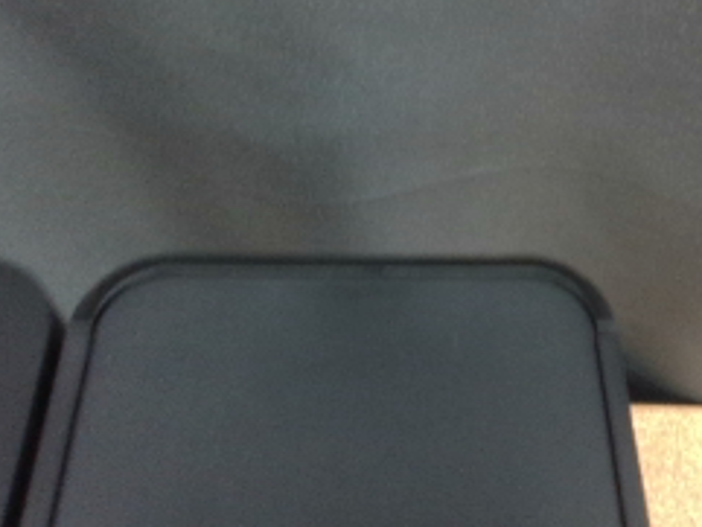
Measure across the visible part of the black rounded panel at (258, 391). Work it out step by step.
Actual span ≈ 11.9 cm
Opposite edges: (53, 391), (627, 391)
Apparent span = 627 - 53 = 574 px
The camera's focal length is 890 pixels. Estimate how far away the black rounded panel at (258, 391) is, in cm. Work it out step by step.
Distance from the camera = focal length × actual span / apparent span = 890 × 11.9 / 574 = 18.5 cm
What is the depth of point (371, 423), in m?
0.184
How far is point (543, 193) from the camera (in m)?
0.374
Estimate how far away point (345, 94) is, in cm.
30.5
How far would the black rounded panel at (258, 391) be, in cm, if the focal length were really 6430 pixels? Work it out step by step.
Distance from the camera = focal length × actual span / apparent span = 6430 × 11.9 / 574 = 133.3 cm
